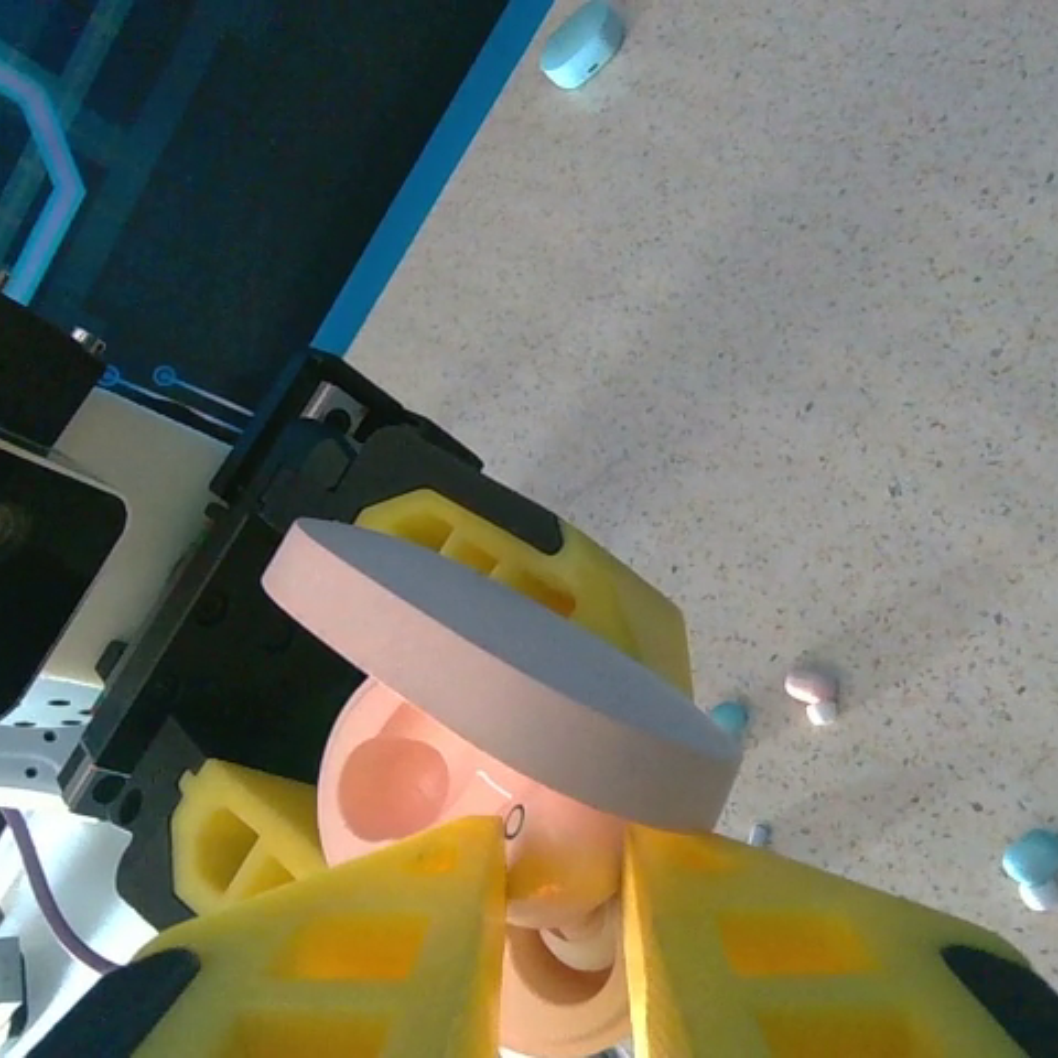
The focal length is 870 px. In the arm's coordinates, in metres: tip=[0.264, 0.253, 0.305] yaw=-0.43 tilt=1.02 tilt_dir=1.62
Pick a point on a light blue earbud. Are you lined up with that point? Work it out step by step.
Light blue earbud: pixel (1034, 854)
Spot straight below the gripper: (583, 859)
Gap right in the image ≈ -0.002 m
Gap up in the image ≈ 0.009 m
Image right, in the arm's axes = (cos(yaw), sin(yaw)) = (cos(-0.43), sin(-0.43)) = (0.909, -0.417)
Image up, in the arm's axes = (-sin(yaw), cos(yaw)) = (0.417, 0.909)
Move = gap right * image right + gap up * image up = -0.002 * (0.909, -0.417) + 0.009 * (0.417, 0.909) = (0.002, 0.009) m
New position = tip + move = (0.264, 0.253) + (0.002, 0.009) = (0.266, 0.262) m
Distance to move = sqrt(0.002^2 + 0.009^2) = 0.009 m
Lined up (within 0.02 m)? 0.009 < 0.02, so yes
